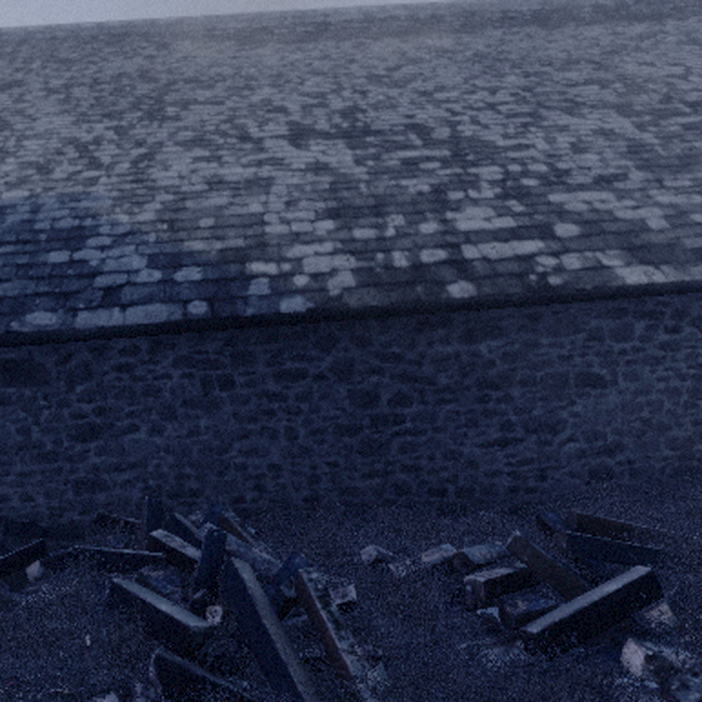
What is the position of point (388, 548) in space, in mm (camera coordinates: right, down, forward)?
(341, 2053, 6585)

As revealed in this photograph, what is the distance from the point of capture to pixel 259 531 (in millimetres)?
6774

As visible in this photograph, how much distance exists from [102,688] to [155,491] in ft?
8.27

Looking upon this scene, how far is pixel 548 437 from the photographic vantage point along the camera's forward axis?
787 centimetres

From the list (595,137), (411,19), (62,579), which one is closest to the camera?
(62,579)

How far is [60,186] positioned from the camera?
8042mm

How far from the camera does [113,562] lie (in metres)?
6.35

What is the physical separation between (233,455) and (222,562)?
5.31 ft

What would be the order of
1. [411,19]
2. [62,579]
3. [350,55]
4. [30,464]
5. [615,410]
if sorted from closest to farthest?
1. [62,579]
2. [30,464]
3. [615,410]
4. [350,55]
5. [411,19]

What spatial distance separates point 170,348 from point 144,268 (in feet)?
3.81

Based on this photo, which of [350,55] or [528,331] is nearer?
[528,331]

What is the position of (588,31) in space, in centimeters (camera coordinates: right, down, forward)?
(509, -697, 1273)

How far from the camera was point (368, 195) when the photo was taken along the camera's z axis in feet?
27.3

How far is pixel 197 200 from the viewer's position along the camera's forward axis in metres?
8.03

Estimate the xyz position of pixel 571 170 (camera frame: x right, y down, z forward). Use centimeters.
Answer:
(328, -278, 908)

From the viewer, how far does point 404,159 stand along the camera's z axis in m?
9.00

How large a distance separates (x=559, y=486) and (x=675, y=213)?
4.05 meters

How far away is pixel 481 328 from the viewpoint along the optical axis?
750cm

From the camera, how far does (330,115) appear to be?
386 inches

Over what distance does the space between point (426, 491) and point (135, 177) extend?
6060mm

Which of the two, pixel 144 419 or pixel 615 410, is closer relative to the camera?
pixel 144 419

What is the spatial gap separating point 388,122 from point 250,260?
4109 mm

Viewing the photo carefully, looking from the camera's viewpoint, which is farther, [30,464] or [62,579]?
[30,464]
